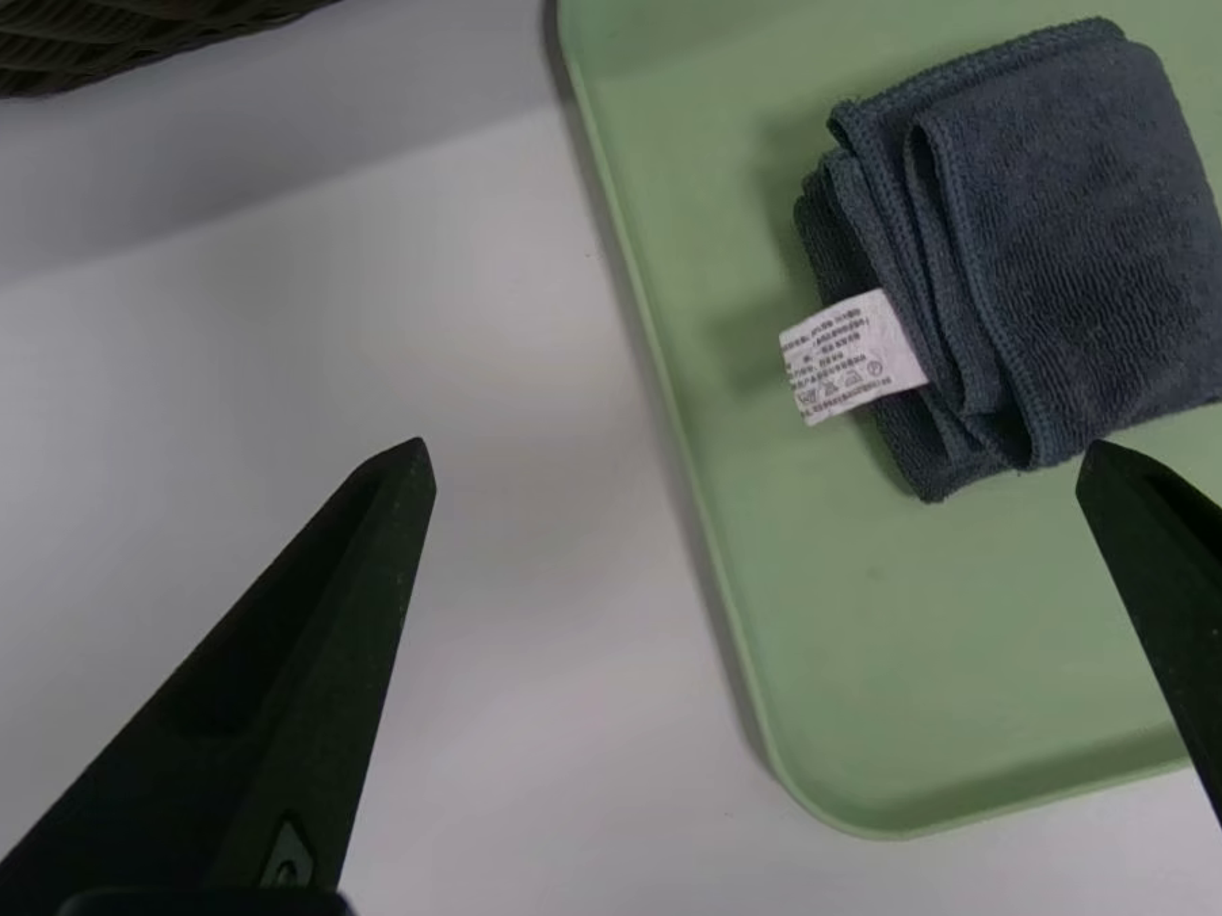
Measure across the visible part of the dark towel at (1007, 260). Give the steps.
True size ~ 7.8 cm
Edges: (892, 305), (1207, 184)
Size in pixels = sqrt((1207 - 892)**2 + (305 - 184)**2) = 337 px
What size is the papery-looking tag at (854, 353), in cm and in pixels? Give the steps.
True size ~ 3.0 cm
Edges: (789, 377), (905, 335)
Size in pixels = sqrt((905 - 789)**2 + (377 - 335)**2) = 123 px
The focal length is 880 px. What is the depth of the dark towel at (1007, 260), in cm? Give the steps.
Distance = focal length * true size / size in pixels = 880 * 7.8 / 337 = 20.4 cm
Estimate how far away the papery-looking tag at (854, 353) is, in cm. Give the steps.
Distance = focal length * true size / size in pixels = 880 * 3.0 / 123 = 21.5 cm
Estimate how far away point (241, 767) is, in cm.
7.0
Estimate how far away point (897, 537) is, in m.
0.245
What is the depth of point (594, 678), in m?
0.255
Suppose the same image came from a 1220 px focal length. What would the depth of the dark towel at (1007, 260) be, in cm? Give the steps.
Distance = focal length * true size / size in pixels = 1220 * 7.8 / 337 = 28.2 cm
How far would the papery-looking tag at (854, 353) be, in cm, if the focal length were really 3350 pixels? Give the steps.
Distance = focal length * true size / size in pixels = 3350 * 3.0 / 123 = 81.7 cm
